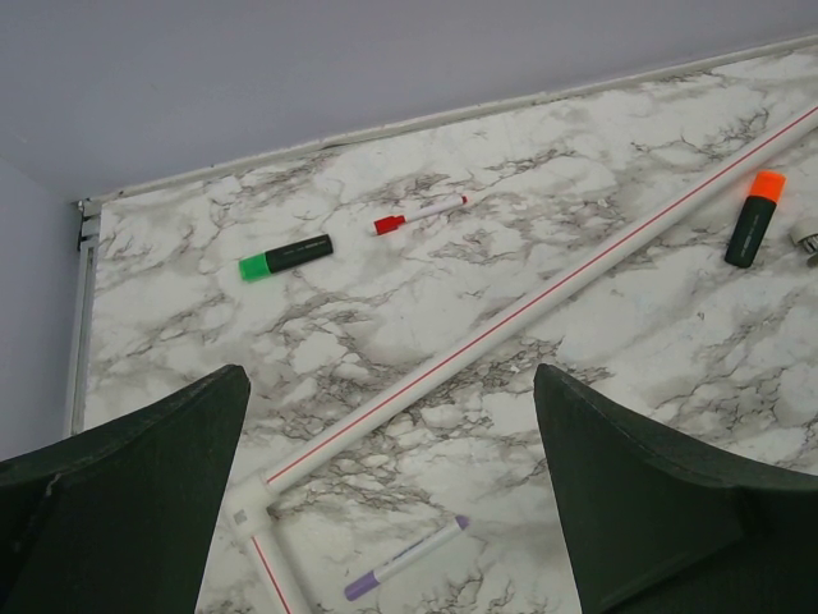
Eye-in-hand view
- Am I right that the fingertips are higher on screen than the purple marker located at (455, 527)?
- yes
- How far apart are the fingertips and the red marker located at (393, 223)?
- around 41.7 cm
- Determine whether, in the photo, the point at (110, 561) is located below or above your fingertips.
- below
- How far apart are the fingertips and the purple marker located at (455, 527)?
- around 34.1 cm
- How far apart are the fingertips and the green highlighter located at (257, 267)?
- around 43.6 cm
